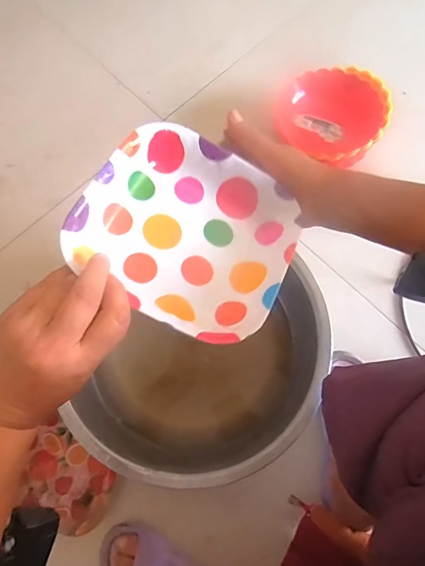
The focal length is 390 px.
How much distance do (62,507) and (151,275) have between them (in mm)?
478

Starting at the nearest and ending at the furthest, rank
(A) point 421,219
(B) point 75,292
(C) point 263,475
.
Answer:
(B) point 75,292, (A) point 421,219, (C) point 263,475

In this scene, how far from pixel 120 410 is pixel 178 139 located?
0.44m

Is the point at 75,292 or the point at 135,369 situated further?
the point at 135,369

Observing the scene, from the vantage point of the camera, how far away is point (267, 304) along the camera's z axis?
0.31 m

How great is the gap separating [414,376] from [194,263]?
0.687 ft

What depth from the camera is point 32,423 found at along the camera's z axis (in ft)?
0.84

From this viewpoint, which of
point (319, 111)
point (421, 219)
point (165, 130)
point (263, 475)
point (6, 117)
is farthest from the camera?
point (6, 117)

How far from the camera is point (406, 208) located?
0.32 m

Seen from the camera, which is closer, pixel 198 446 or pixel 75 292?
pixel 75 292

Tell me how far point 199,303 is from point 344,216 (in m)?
0.15

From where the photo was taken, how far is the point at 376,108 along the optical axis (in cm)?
69.8

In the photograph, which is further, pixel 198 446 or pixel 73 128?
pixel 73 128

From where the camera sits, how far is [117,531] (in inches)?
22.26

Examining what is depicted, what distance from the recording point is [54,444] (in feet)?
1.97

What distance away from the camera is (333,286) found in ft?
2.32

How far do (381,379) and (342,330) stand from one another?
0.35m

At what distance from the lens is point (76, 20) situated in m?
0.94

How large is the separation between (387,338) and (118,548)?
540mm

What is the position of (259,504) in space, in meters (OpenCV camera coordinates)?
(0.076, 0.356, 0.611)

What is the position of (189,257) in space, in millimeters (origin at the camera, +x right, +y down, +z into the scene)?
(-20, -22, 340)

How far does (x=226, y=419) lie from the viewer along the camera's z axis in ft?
2.10

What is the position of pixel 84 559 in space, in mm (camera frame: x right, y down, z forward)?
(-201, 436, 592)
